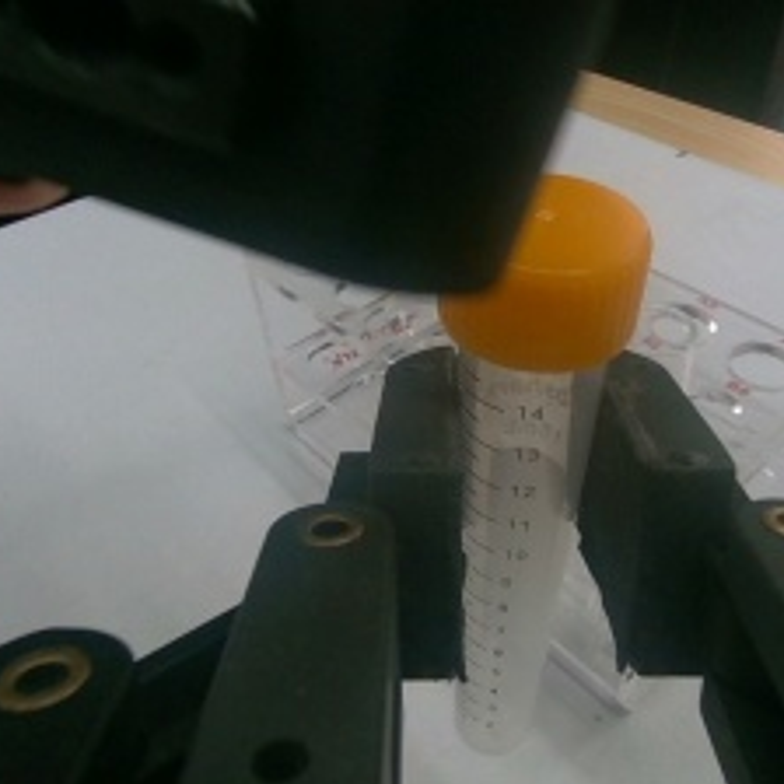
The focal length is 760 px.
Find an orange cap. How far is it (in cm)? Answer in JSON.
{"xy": [551, 323], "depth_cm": 6.6}
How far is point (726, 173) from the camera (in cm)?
40.0
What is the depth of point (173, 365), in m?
0.302
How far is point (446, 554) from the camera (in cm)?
7.5
